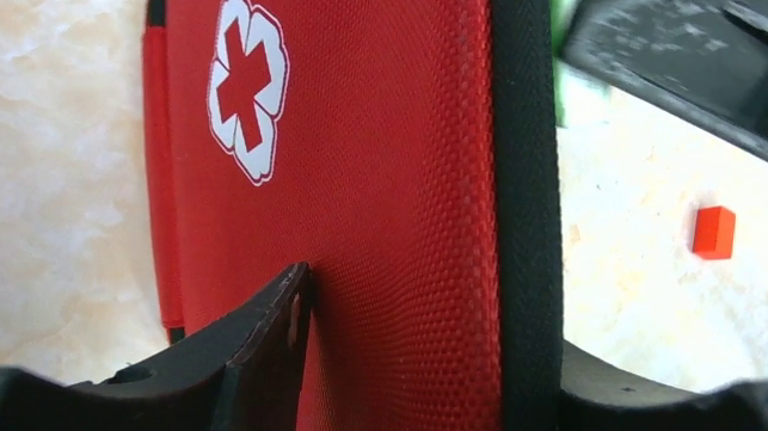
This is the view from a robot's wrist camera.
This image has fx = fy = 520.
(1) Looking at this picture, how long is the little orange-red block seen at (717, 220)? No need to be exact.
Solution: 6 cm
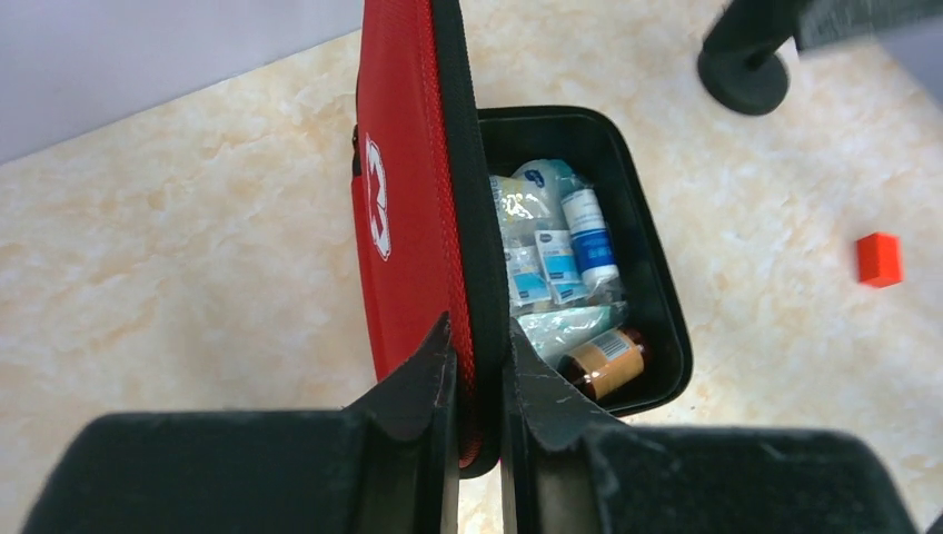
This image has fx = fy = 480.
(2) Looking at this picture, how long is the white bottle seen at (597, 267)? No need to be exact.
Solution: 9 cm
